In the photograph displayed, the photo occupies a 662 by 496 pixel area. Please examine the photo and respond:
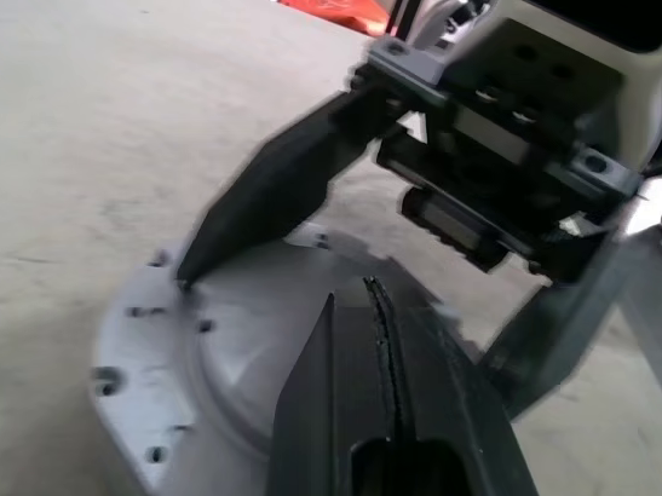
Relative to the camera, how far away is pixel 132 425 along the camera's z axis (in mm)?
86

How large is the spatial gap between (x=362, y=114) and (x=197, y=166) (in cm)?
10.9

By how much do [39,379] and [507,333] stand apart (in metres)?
0.117

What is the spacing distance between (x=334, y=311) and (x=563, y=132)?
0.069 meters

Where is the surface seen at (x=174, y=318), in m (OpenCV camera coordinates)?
(-0.036, 0.017, 0.108)

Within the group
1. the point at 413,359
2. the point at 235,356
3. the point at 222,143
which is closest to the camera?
the point at 413,359

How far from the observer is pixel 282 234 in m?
0.136

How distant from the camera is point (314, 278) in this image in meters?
0.125

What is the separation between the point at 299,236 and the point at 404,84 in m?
0.052

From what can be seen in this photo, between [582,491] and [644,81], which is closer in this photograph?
[644,81]

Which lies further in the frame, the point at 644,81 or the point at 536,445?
the point at 536,445

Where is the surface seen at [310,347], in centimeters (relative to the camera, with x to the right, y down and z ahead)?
(-0.3, 1.6, 7.7)

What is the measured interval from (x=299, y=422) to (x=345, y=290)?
35 millimetres

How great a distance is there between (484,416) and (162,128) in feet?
0.691

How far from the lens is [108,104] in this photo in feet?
0.753

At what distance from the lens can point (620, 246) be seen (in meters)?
0.108

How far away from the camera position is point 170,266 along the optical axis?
0.396ft

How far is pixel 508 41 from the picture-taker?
0.373ft

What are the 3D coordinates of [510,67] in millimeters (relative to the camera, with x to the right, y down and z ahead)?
(43, -43, 113)

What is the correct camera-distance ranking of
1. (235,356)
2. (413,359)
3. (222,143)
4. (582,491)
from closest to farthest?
(413,359) < (235,356) < (582,491) < (222,143)

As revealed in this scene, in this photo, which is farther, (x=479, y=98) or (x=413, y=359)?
(x=479, y=98)

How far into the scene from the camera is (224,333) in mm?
104

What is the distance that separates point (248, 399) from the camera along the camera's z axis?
0.092 metres
